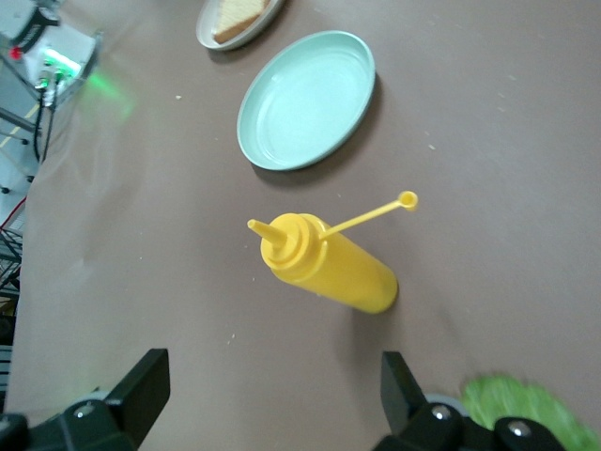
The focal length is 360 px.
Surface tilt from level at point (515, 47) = 0°
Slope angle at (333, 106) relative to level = 3°
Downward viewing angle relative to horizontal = 51°
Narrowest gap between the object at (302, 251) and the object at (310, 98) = 0.144 meters
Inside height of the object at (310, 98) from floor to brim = 0.020 meters
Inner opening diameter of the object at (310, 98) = 0.190 meters
